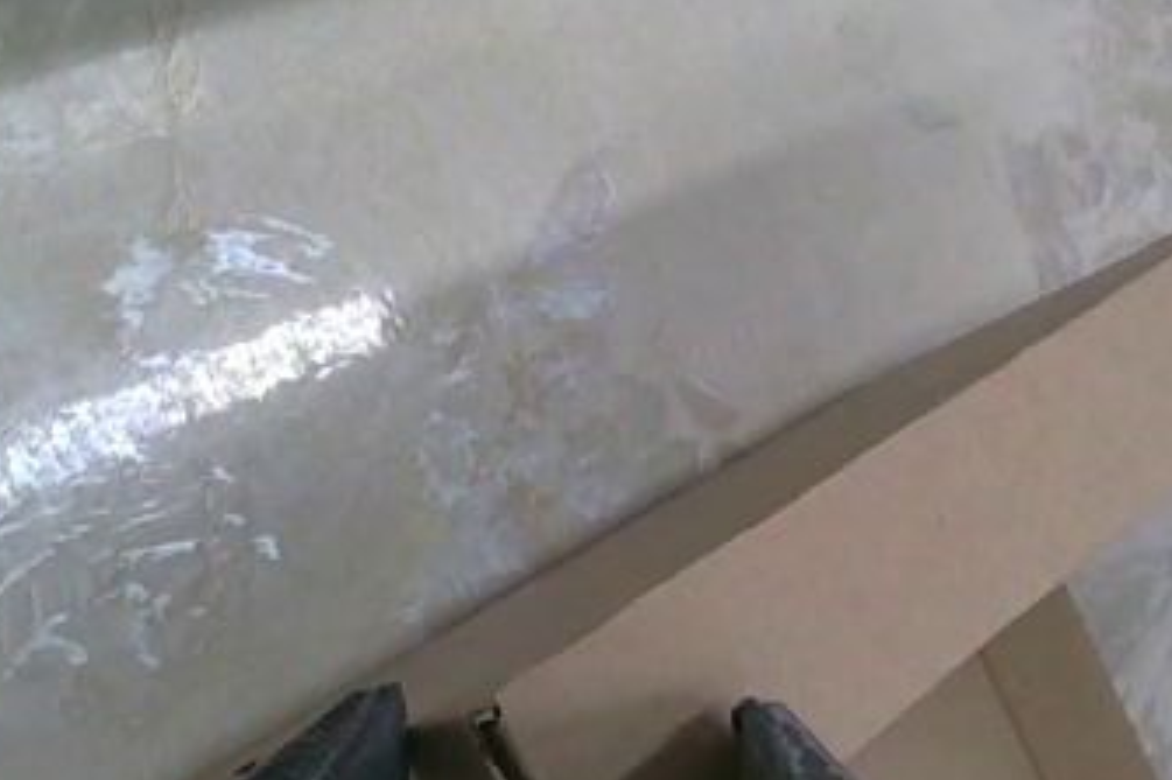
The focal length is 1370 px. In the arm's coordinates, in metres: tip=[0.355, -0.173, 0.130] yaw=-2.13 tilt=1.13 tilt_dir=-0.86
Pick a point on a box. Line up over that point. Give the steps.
Box: at (865, 575)
Where the gripper would land: (566, 722)
Error right in the image ~ 0.036 m
Error up in the image ~ 0.018 m
Image right, in the arm's axes = (cos(yaw), sin(yaw)) = (cos(-2.13), sin(-2.13)) = (-0.531, -0.848)
Image up, in the arm's axes = (-sin(yaw), cos(yaw)) = (0.848, -0.531)
Move = error right * image right + error up * image up = 0.036 * (-0.531, -0.848) + 0.018 * (0.848, -0.531) = (-0.004, -0.040) m
Goal = tip + move = (0.355, -0.173) + (-0.004, -0.040) = (0.351, -0.213) m
Distance to move = sqrt((-0.004)**2 + (-0.040)**2) = 0.040 m
Lined up to begin with (within 0.02 m)? 0.040 >= 0.02, so no
